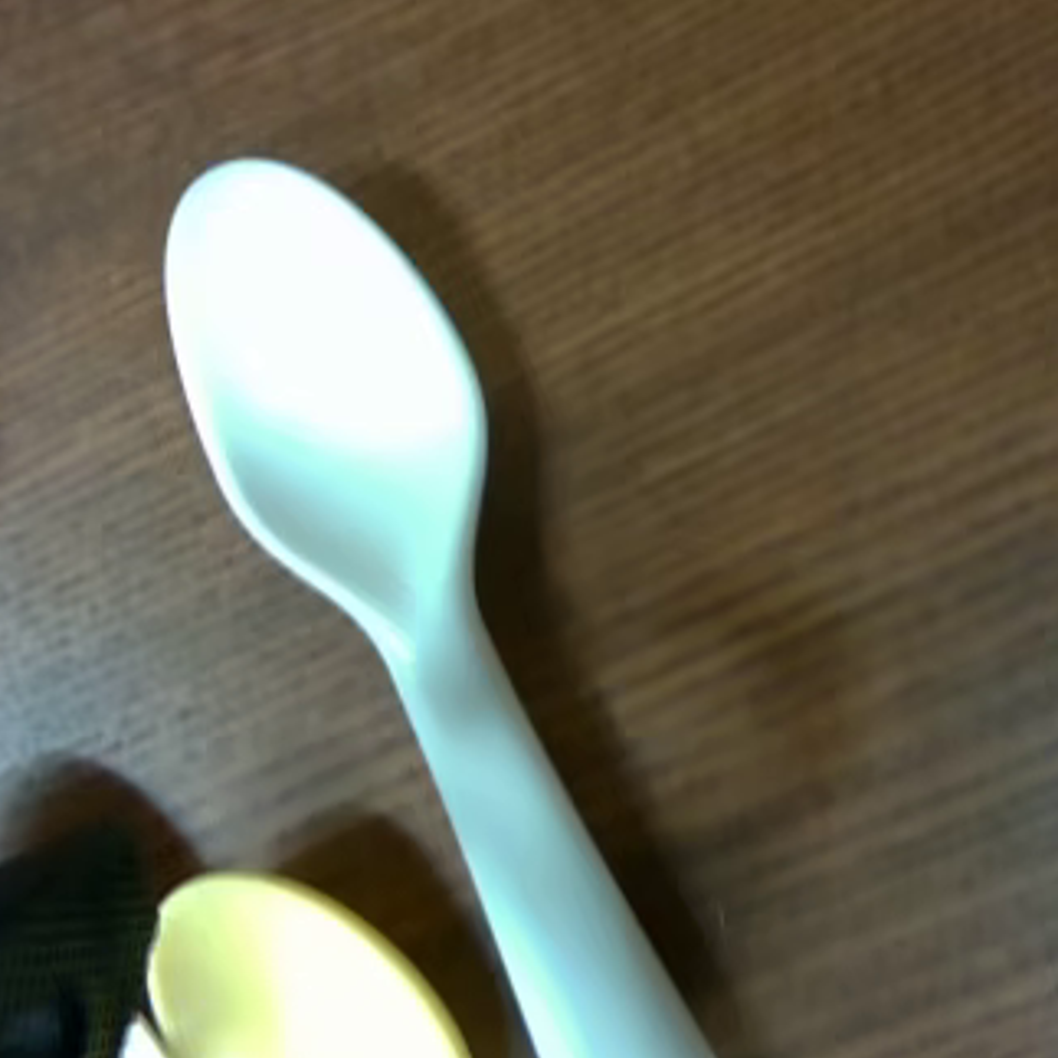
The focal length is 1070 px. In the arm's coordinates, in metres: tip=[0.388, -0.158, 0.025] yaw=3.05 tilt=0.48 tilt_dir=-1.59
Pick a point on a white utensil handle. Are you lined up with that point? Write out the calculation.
White utensil handle: at (607, 1017)
Going straight down, the gripper lands at: (626, 781)
Error right in the picture ≈ -0.002 m
Error up in the picture ≈ -0.025 m
Picture right, in the arm's axes = (cos(yaw), sin(yaw)) = (cos(3.05), sin(3.05)) = (-0.996, 0.091)
Picture up, in the arm's axes = (-sin(yaw), cos(yaw)) = (-0.091, -0.996)
Move = error right * picture right + error up * picture up = -0.002 * (-0.996, 0.091) + (-0.025) * (-0.091, -0.996) = (0.004, 0.025) m
New position = tip + move = (0.388, -0.158) + (0.004, 0.025) = (0.392, -0.133) m
Length of the move = sqrt(0.004^2 + 0.025^2) = 0.025 m
Lined up (within 0.02 m)? 0.025 >= 0.02, so no
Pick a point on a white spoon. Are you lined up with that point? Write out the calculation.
White spoon: at (332, 384)
Going straight down, the gripper lands at: (626, 781)
Error right in the picture ≈ -0.037 m
Error up in the picture ≈ 0.049 m
Picture right, in the arm's axes = (cos(yaw), sin(yaw)) = (cos(3.05), sin(3.05)) = (-0.996, 0.091)
Picture up, in the arm's axes = (-sin(yaw), cos(yaw)) = (-0.091, -0.996)
Move = error right * picture right + error up * picture up = -0.037 * (-0.996, 0.091) + 0.049 * (-0.091, -0.996) = (0.032, -0.052) m
New position = tip + move = (0.388, -0.158) + (0.032, -0.052) = (0.420, -0.210) m
Length of the move = sqrt(0.032^2 + (-0.052)^2) = 0.061 m
Lined up (within 0.02 m)? 0.061 >= 0.02, so no
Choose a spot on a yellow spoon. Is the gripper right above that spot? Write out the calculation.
Yellow spoon: at (293, 997)
Going straight down, the gripper lands at: (626, 781)
Error right in the picture ≈ -0.040 m
Error up in the picture ≈ -0.026 m
Picture right, in the arm's axes = (cos(yaw), sin(yaw)) = (cos(3.05), sin(3.05)) = (-0.996, 0.091)
Picture up, in the arm's axes = (-sin(yaw), cos(yaw)) = (-0.091, -0.996)
Move = error right * picture right + error up * picture up = -0.040 * (-0.996, 0.091) + (-0.026) * (-0.091, -0.996) = (0.042, 0.022) m
New position = tip + move = (0.388, -0.158) + (0.042, 0.022) = (0.430, -0.136) m
Length of the move = sqrt(0.042^2 + 0.022^2) = 0.047 m
Lined up (within 0.02 m)? 0.047 >= 0.02, so no
